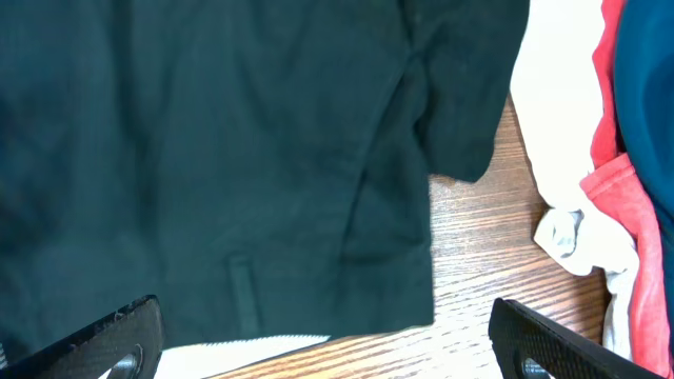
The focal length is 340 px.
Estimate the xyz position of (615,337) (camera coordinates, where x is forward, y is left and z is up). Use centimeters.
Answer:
(24.0, -20.0, -10.6)

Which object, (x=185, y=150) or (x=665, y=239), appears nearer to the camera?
(x=185, y=150)

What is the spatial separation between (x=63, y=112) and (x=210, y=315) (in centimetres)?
13.8

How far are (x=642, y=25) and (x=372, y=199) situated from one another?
0.245 metres

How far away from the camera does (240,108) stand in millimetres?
207

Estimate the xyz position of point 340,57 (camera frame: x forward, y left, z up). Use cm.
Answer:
(22.4, -0.4, 8.6)

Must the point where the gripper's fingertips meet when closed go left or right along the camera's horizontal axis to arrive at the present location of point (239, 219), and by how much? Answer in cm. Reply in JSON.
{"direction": "left", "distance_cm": 5.5}

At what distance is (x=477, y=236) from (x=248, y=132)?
6.65 inches

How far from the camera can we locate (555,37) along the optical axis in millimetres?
258

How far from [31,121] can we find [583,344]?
251 millimetres

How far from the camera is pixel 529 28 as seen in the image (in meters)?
0.255

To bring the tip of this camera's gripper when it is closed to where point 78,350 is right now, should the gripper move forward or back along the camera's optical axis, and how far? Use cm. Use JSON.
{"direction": "back", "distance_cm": 3.1}

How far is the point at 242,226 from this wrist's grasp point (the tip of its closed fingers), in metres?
0.118

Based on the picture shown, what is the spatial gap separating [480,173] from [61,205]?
0.257 metres

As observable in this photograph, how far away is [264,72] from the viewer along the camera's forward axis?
0.696 ft

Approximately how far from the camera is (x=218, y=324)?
0.194 meters

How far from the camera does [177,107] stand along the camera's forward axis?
19.9cm

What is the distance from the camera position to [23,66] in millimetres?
183

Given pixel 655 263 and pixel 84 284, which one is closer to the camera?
pixel 84 284

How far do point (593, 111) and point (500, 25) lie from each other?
97 millimetres

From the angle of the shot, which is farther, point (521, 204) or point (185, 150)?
point (521, 204)

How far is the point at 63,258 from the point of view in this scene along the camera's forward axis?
18.0 cm

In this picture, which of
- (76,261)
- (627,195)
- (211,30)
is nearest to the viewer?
(76,261)

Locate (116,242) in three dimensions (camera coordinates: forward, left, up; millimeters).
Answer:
(186, 119, -30)

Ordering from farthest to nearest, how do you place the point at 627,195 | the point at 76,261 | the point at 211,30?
1. the point at 627,195
2. the point at 211,30
3. the point at 76,261

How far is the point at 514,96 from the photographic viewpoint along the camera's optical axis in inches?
9.83

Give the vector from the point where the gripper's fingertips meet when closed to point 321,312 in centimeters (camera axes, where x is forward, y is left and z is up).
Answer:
(11.3, 0.7, -4.0)
